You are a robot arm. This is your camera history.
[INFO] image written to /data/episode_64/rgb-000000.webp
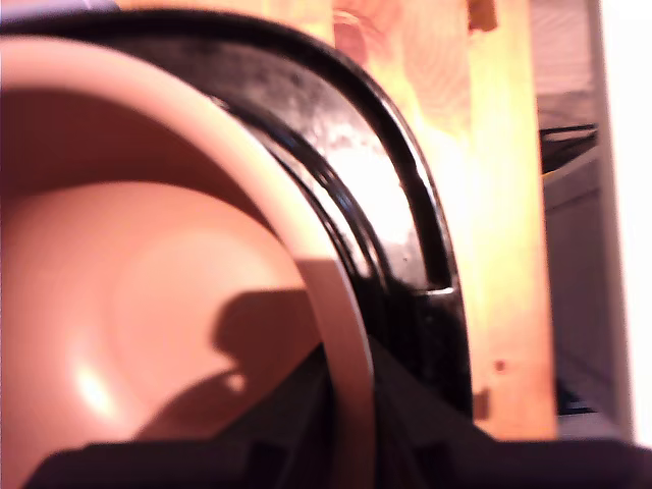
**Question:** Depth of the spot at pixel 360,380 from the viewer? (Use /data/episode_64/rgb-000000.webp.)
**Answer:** Around 4in.

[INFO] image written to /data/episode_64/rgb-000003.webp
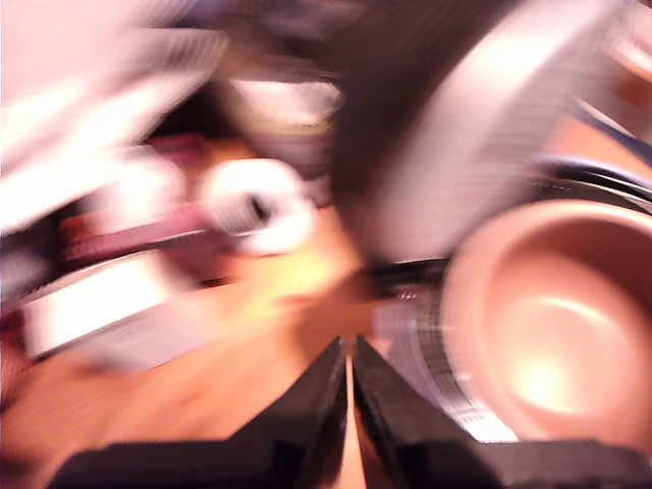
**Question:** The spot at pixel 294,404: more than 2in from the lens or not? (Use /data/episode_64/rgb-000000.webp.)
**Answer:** yes

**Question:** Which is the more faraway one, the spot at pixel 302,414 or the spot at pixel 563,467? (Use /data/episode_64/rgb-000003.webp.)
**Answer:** The spot at pixel 302,414, it's more distant.

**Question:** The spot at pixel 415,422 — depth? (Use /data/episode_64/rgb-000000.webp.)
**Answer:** 3in.

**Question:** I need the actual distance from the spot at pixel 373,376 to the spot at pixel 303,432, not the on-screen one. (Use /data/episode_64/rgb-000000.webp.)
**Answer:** It's about 1in.

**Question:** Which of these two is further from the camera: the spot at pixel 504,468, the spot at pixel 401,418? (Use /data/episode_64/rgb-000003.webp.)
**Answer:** That's the spot at pixel 401,418.

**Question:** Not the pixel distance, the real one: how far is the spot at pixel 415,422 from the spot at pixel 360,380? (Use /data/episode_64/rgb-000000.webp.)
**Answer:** I get 1in.

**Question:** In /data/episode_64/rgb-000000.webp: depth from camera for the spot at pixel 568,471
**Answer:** Depth: 2in.

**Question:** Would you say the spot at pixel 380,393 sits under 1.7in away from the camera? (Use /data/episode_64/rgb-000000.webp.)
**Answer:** no

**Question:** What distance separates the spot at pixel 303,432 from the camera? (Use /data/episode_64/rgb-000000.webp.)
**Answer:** Depth: 3in.

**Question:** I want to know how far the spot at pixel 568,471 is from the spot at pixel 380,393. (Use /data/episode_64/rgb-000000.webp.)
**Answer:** About 2in apart.

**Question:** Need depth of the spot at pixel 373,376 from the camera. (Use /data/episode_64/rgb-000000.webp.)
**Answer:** Approximately 4in.

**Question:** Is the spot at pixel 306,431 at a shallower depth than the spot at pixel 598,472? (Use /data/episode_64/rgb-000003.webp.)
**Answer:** no

